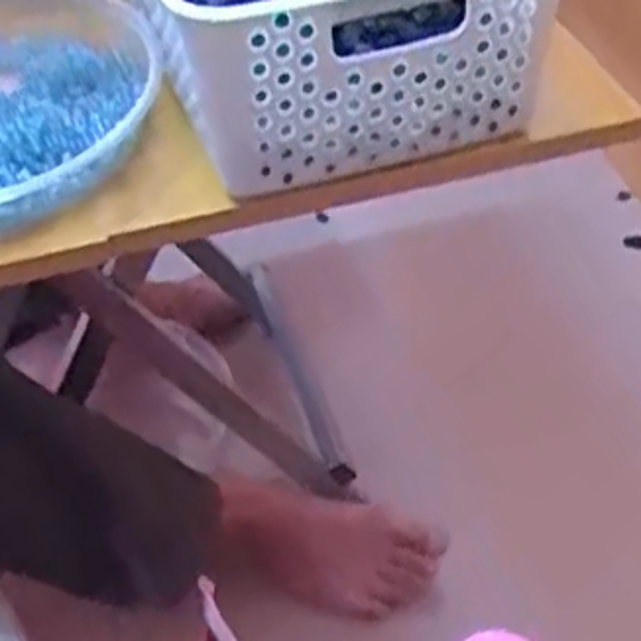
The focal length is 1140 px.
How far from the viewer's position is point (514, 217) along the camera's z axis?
1283 millimetres

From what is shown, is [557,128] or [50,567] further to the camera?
[50,567]

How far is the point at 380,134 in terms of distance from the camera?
561mm

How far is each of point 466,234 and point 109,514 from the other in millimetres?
594

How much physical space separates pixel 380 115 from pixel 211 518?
450 mm

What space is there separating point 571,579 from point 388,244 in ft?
1.508

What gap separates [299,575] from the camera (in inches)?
37.24

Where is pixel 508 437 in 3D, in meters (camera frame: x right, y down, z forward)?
(0.225, 0.140, 1.368)

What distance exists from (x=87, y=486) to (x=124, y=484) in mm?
28

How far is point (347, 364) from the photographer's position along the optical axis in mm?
1332

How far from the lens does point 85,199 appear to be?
577mm

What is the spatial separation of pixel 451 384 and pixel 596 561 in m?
0.284

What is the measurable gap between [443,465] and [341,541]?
429 mm

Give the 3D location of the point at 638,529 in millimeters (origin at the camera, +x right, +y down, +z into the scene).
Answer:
(384, 253, 1384)

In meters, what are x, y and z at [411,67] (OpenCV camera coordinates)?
(0.043, -0.118, 0.534)

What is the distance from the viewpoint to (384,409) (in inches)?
53.26

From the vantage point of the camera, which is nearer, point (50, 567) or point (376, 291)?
point (50, 567)

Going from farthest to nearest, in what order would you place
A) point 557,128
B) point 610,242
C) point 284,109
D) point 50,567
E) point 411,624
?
point 610,242, point 411,624, point 50,567, point 557,128, point 284,109

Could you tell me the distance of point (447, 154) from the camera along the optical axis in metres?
0.593

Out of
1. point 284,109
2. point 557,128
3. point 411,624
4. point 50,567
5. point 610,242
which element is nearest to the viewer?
point 284,109

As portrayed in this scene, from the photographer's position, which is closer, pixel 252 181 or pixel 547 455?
pixel 252 181

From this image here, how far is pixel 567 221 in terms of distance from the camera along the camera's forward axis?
1.288m

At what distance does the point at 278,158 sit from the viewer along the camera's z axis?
552mm
